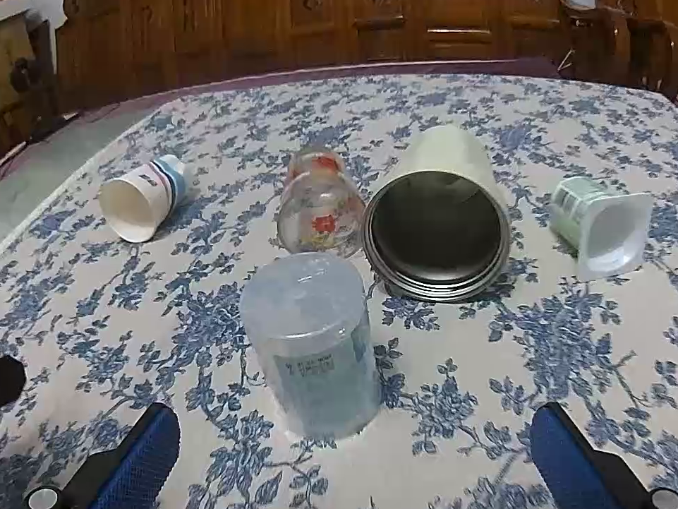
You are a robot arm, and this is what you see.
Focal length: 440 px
When handing tools across in bottom-to-top image order, which of the translucent plastic cup at (304, 313) or the white paper cup at (135, 201) passes over last?
the white paper cup

Suppose the white paper cup at (135, 201) and the translucent plastic cup at (304, 313) traded spots. Would the white paper cup at (135, 201) then be farther from the camera than the translucent plastic cup at (304, 313)?
no

Would a gripper moving from the translucent plastic cup at (304, 313) to the white paper cup at (135, 201) need to go rightward in the frame?
no

Numbering the items starting from the image's left edge, which gets number 1, the white paper cup at (135, 201) or the translucent plastic cup at (304, 313)?
the white paper cup

